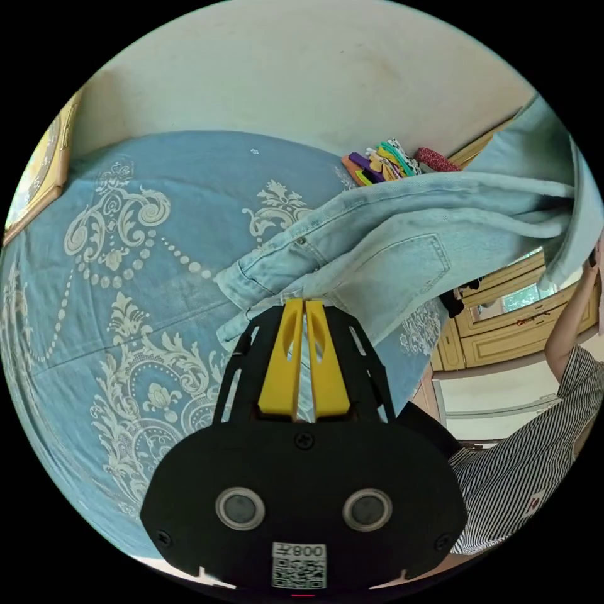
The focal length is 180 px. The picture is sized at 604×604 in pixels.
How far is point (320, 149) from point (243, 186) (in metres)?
0.49

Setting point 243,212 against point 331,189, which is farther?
point 331,189

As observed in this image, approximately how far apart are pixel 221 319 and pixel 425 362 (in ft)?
1.92

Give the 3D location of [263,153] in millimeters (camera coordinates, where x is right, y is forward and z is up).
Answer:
(-116, 383, 436)

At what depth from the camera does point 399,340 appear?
1.394 ft

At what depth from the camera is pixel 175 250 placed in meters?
0.23

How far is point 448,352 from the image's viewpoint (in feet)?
4.51

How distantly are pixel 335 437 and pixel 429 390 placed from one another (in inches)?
81.09

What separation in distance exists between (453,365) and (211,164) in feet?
7.22

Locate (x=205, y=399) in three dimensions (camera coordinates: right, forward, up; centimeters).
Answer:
(-13.0, 19.2, -12.3)

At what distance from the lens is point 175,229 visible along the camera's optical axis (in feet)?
0.77

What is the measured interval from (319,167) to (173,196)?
48.0 cm

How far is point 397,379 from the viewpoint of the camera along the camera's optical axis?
37.9 centimetres

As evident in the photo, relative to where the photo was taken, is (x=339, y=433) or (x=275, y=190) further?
(x=275, y=190)

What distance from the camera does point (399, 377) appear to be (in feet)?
1.26

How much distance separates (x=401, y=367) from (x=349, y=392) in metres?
0.42

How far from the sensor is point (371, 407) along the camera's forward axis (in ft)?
0.20

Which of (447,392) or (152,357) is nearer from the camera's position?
(152,357)

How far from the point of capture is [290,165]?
1.386ft

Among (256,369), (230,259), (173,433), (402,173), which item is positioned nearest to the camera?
(256,369)

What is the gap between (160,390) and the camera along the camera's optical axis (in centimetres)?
16.7

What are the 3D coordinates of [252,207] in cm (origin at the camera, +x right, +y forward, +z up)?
(-10.6, 32.1, 20.3)

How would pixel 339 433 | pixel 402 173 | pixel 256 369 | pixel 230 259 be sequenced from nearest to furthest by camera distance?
pixel 339 433, pixel 256 369, pixel 230 259, pixel 402 173
